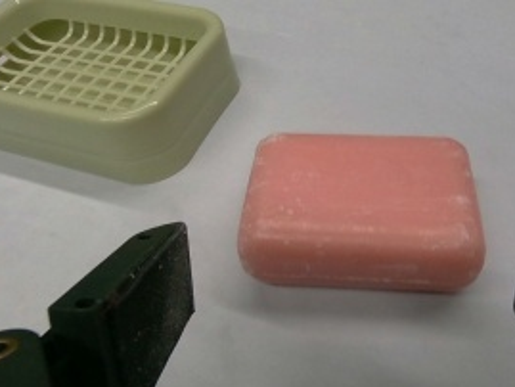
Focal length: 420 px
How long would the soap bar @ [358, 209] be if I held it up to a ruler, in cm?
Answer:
I make the soap bar @ [358, 209] about 7.4 cm.
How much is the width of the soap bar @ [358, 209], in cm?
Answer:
About 5.2 cm across.
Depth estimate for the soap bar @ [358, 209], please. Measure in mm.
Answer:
Its depth is about 128 mm.
